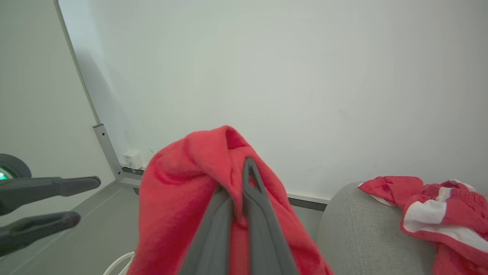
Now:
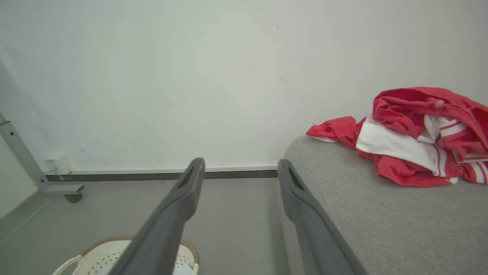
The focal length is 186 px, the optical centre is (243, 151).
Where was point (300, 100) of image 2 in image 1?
[362, 136]
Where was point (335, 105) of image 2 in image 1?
[404, 147]
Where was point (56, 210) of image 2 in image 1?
[125, 198]
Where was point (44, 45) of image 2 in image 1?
[134, 66]
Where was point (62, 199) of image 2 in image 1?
[131, 190]
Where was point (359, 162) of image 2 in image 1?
[415, 243]
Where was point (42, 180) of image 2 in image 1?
[119, 172]
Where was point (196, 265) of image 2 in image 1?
out of view
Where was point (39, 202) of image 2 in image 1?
[114, 189]
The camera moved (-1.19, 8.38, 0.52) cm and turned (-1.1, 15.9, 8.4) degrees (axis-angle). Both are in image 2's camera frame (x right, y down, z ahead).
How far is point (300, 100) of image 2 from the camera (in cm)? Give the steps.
In image 1: (362, 136)
Lens distortion: small
Without the rotation = (362, 136) rotated by (1.1, -15.9, -8.4) degrees = (296, 123)
Parallax in y = 123 - 100 = 23 px
Pixels from centre = 123 - 151 = -28 px
Depth = (focal length × move down - pixels from centre × move ahead) / parallax = (186 × 8.38 - (-28) × 0.52) / 23 = (1558.68 - (-14.56)) / 23 = 1573.24 / 23 = 68.4 cm
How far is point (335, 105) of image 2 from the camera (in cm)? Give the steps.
In image 1: (404, 147)
Lens distortion: too large to triangulate
Depth by eye ≈ 69.9 cm
